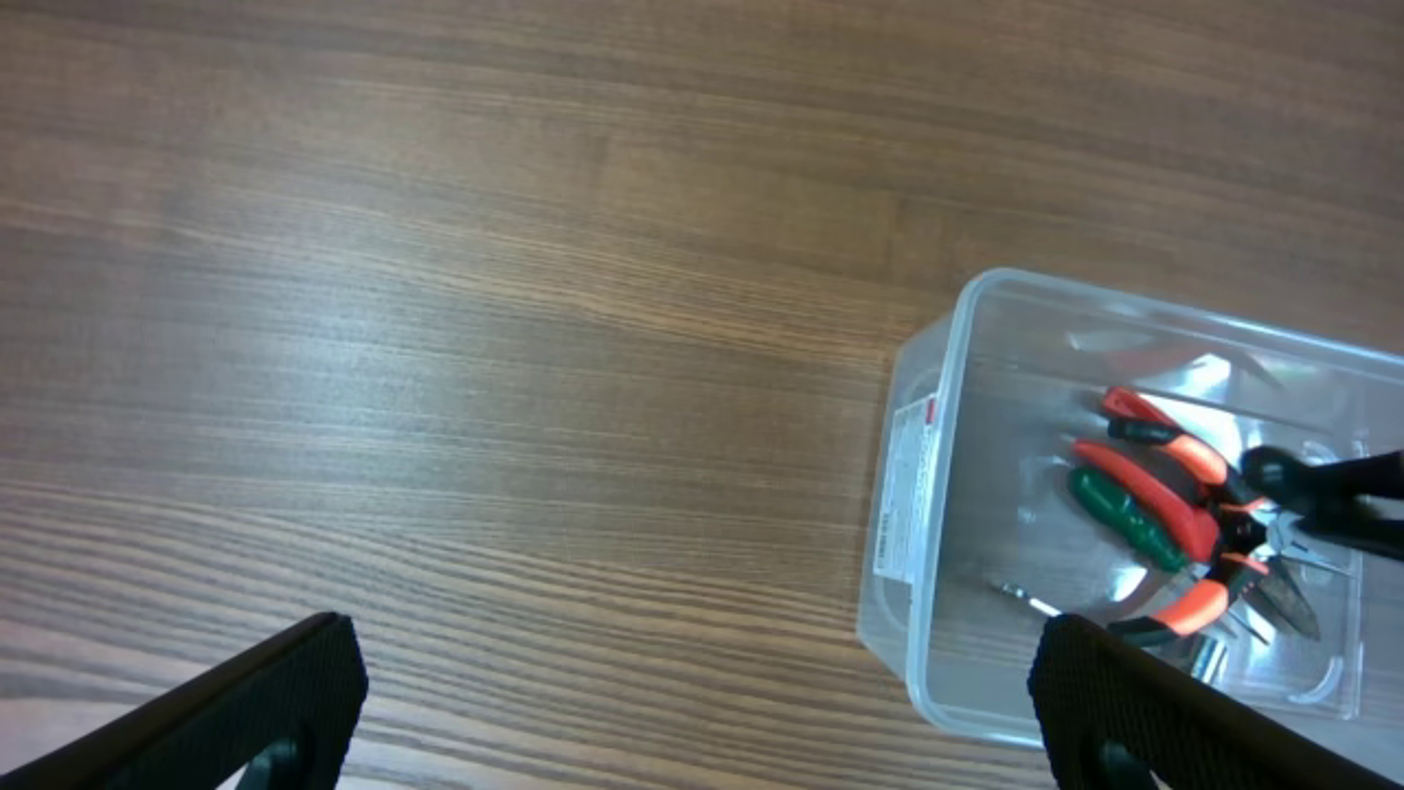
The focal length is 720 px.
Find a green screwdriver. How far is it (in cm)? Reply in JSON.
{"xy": [1100, 494], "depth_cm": 37.3}
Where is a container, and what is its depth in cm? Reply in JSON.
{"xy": [1005, 371], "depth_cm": 38.7}
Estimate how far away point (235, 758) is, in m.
0.07
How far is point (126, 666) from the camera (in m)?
0.32
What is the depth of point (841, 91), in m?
0.40
